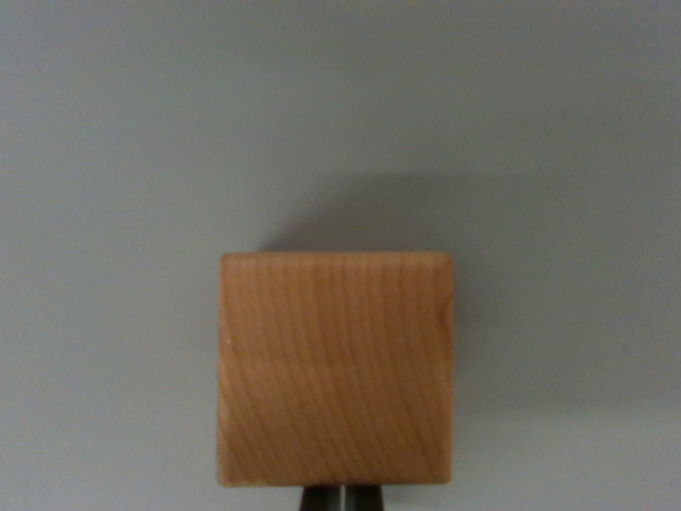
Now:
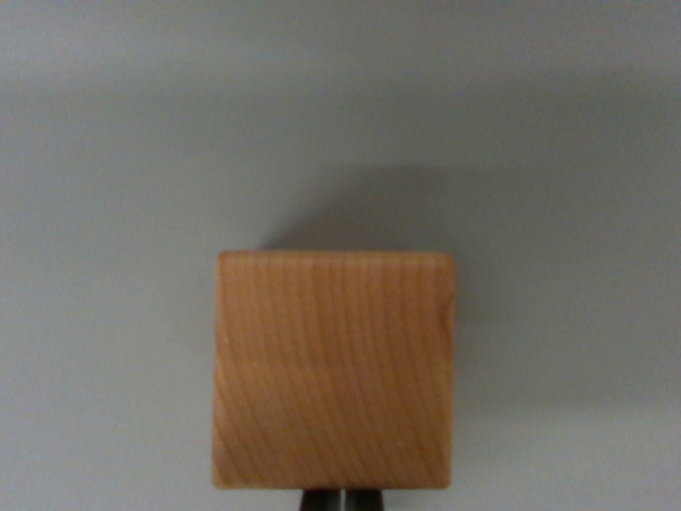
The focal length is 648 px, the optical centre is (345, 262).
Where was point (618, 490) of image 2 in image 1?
[610, 288]
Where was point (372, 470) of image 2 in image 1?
moved
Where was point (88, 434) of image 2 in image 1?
[88, 229]
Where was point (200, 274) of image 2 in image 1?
[196, 71]
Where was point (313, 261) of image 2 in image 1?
moved
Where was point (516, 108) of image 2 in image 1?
out of view
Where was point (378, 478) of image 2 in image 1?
moved
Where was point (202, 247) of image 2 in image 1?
[198, 45]
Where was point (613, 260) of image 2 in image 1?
[605, 60]
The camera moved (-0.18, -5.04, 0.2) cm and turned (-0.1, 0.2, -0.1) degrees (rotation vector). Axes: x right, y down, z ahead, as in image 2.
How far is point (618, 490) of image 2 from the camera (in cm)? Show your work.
Match in image 1: (610, 288)
Lens distortion: small
Without the rotation = (610, 288) rotated by (0.1, -0.2, 0.1) degrees = (607, 287)
Shift in y = 287 − 490 = -203 px
Pixels from centre = 287 − 262 = 25 px
Depth = (focal length × move down − pixels from centre × move ahead) ÷ shift = (648 × (-5.04) − 25 × 0.2) ÷ (-203) = (-3265.92 − 5) ÷ (-203) = -3270.92 ÷ (-203) = 16.1 cm
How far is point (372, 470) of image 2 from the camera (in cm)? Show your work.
Match in image 1: it moved, so can't triangulate
Depth ≈ 11.9 cm
